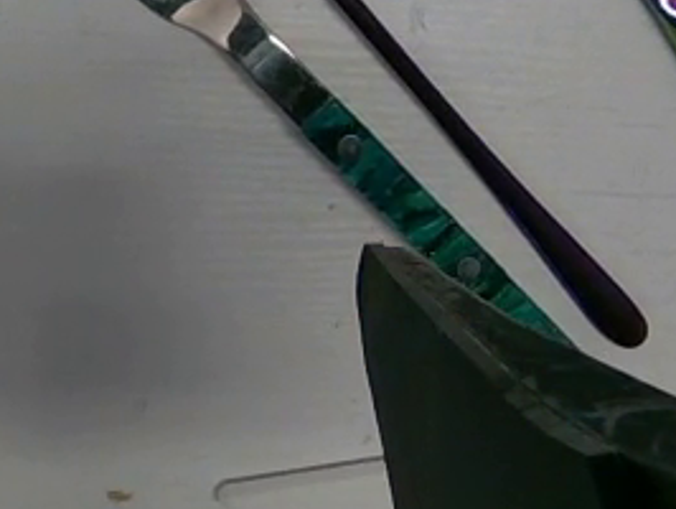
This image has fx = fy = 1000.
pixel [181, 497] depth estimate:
29cm
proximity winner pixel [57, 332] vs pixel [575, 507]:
Pixel [575, 507]
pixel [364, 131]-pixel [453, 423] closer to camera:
Pixel [453, 423]
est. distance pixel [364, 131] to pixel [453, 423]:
15cm
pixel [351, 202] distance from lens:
26cm
